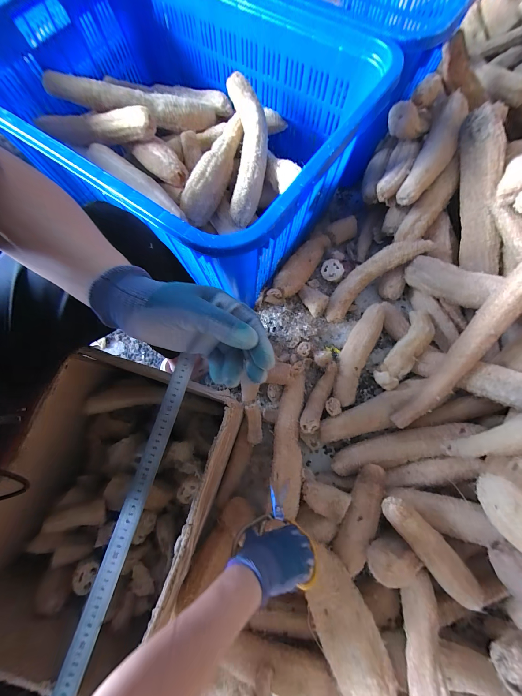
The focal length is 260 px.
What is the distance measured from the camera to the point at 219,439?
0.38 meters

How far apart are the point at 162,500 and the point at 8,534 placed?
232 mm

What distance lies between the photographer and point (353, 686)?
445 mm

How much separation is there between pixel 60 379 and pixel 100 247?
0.887 feet

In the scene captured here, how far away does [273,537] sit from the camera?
0.42m

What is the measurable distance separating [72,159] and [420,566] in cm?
98.2

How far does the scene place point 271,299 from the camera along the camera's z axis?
72.4cm

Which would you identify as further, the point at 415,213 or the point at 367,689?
the point at 415,213

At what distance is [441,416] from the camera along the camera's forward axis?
64.7cm

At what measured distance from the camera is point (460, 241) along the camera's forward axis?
0.70 m

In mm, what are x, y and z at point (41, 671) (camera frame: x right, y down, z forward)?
(-284, 420, 333)

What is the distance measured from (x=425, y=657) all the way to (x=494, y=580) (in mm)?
219

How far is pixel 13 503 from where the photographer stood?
0.39 m

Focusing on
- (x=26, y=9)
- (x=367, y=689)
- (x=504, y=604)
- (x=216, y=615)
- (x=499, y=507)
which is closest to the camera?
(x=216, y=615)

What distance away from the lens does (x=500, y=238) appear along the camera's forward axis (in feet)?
2.08

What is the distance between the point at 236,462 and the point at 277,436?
4.82 inches

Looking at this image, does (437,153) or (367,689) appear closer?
(367,689)

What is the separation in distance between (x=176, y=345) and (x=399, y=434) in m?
0.62

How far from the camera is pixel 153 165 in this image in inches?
24.48

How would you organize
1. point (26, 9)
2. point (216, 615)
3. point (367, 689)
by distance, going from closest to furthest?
point (216, 615) → point (367, 689) → point (26, 9)

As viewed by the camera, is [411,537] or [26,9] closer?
[411,537]

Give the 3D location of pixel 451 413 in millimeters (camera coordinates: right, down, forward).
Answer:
(478, 163, 645)

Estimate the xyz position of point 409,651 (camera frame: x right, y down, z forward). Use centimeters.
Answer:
(25.9, 52.9, 44.7)
